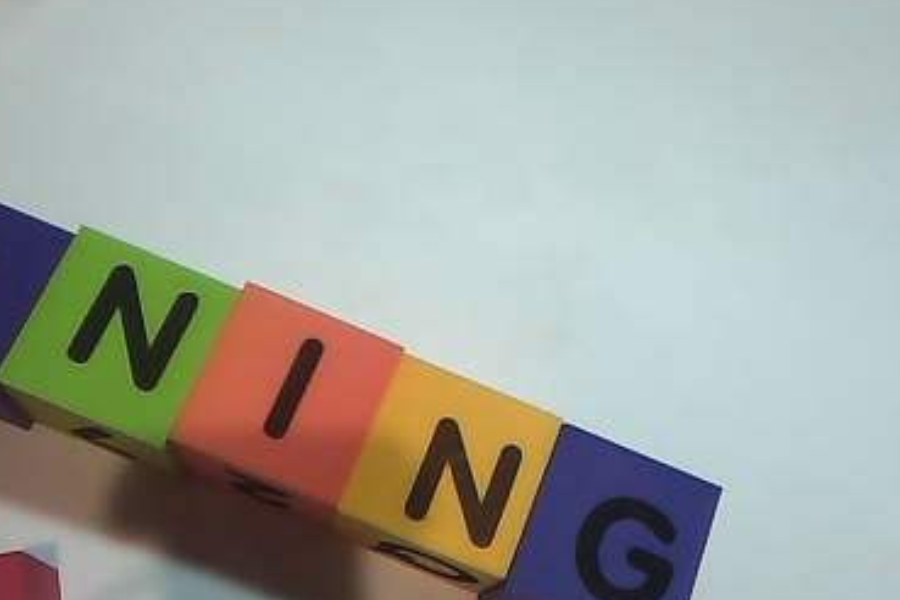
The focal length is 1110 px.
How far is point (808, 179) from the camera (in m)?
0.411
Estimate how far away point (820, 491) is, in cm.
37.6
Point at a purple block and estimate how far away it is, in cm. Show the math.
Position in the image: (603, 569)
Endpoints: (529, 515), (693, 583)
Span in the image = sqrt((693 - 529)^2 + (583 - 515)^2) = 178 px
True span: about 5.0 cm
Distance = focal length * true span / span in the image = 1110 * 5.0 / 178 = 31.2 cm
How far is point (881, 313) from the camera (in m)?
0.399
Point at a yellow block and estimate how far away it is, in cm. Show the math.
Position in the image: (442, 491)
Endpoints: (367, 442), (527, 508)
Span in the image = sqrt((527 - 367)^2 + (508 - 442)^2) = 173 px
True span: about 4.8 cm
Distance = focal length * true span / span in the image = 1110 * 4.8 / 173 = 30.8 cm
